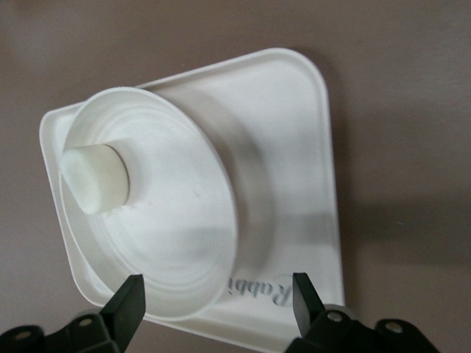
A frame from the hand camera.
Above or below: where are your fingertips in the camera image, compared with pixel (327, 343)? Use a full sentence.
In the camera image, the fingertips are above pixel (327, 343).

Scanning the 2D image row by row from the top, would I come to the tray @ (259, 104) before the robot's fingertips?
Yes.

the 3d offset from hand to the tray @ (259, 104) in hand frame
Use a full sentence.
Along the gripper's own axes, the tray is offset from the fingertips by 0.03m to the right, 0.11m up and 0.05m forward.

